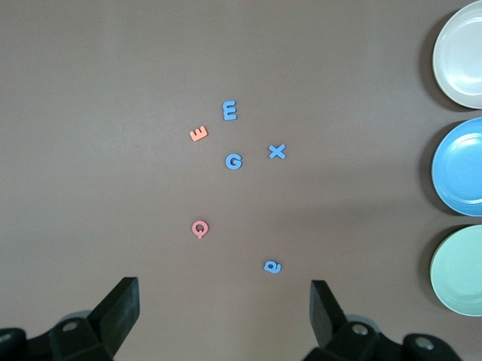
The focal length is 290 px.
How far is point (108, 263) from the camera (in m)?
0.638
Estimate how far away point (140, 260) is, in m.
0.635
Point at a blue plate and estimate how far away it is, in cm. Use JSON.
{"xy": [457, 159], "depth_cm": 58.6}
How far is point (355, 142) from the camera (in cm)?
59.4
